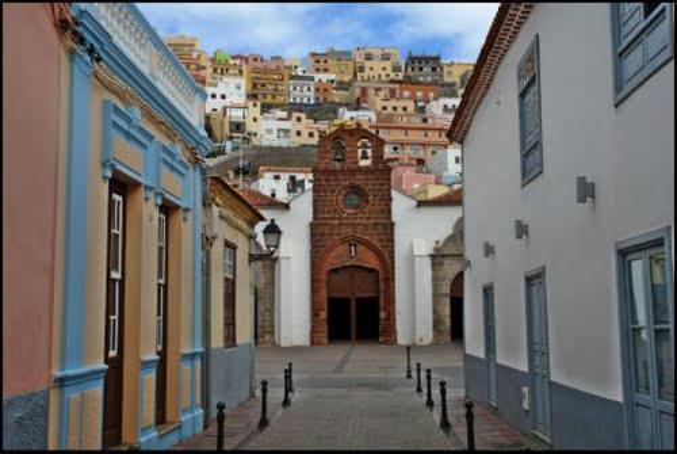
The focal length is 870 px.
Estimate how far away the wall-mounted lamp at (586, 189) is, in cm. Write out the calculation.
Edges: (584, 176), (584, 203)
Real size ≈ 25.4 cm
Apparent size = 203 - 176 = 27 px
Depth = focal length × real size / apparent size = 870 × 25.4 / 27 = 818.4 cm
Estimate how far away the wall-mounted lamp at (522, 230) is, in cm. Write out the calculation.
Edges: (519, 219), (519, 239)
Real size ≈ 25.7 cm
Apparent size = 239 - 219 = 20 px
Depth = focal length × real size / apparent size = 870 × 25.7 / 20 = 1118.0 cm
